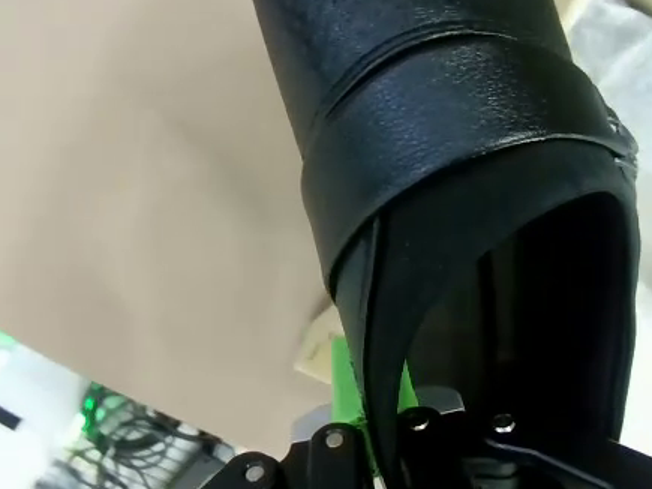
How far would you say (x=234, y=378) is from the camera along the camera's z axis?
54.6 cm

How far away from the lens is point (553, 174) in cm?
8.7

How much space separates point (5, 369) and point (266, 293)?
398mm

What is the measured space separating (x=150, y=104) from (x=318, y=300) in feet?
0.754

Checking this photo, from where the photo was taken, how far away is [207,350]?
53.0cm

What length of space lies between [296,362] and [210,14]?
0.334 m

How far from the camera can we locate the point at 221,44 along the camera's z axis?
1.320 ft

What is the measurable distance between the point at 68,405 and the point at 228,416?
25.6cm

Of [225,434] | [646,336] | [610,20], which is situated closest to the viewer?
[610,20]

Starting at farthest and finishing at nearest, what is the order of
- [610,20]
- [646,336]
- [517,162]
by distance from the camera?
[646,336], [610,20], [517,162]

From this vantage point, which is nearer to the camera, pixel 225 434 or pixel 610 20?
pixel 610 20

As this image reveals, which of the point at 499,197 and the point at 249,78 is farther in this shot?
the point at 249,78

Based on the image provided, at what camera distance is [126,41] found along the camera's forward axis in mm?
400

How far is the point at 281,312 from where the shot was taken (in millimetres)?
507

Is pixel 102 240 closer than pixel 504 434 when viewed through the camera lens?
No

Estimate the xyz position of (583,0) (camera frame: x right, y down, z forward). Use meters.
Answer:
(0.158, -0.144, 0.280)

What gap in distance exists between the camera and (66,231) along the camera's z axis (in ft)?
1.560

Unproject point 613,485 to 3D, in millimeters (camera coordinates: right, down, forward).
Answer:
(52, 43, 82)

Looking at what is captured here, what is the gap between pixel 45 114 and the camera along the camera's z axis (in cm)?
42.7

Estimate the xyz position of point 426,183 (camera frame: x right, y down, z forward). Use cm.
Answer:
(1.6, -1.0, 8.7)

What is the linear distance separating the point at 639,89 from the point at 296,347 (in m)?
0.379

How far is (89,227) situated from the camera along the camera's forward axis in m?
0.473

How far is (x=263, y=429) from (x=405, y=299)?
1.729 ft
